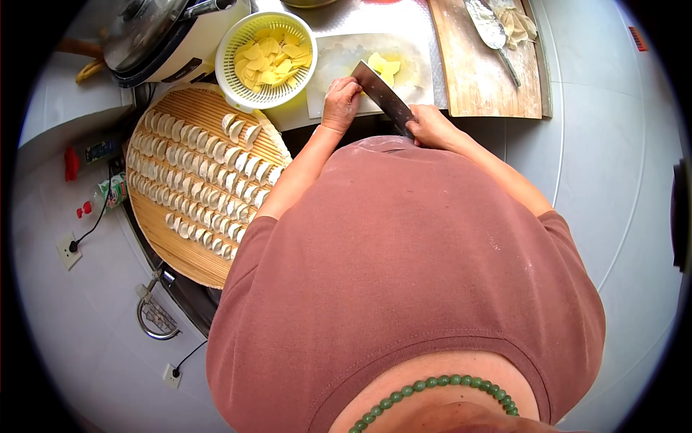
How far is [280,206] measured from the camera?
0.330m

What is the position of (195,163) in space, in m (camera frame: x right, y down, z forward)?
(-0.382, -0.128, 0.434)

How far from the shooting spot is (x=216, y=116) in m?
0.405

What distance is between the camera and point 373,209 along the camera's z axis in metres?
0.197

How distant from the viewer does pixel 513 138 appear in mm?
648

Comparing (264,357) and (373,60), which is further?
(373,60)

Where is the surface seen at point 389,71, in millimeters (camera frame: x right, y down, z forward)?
(82, -316, 407)

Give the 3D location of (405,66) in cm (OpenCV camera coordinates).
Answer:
(12.1, -33.6, 40.8)

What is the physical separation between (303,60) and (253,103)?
5.56 inches

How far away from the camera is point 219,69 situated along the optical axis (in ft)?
1.038

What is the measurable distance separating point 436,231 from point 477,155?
219mm

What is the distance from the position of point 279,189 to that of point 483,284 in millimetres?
317

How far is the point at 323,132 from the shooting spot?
0.411m

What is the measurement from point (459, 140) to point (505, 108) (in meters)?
0.311

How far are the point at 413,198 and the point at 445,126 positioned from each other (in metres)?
0.214

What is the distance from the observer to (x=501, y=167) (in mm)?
293

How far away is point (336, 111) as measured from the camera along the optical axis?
1.276 ft

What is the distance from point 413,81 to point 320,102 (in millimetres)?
218

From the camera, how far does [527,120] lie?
1.788ft
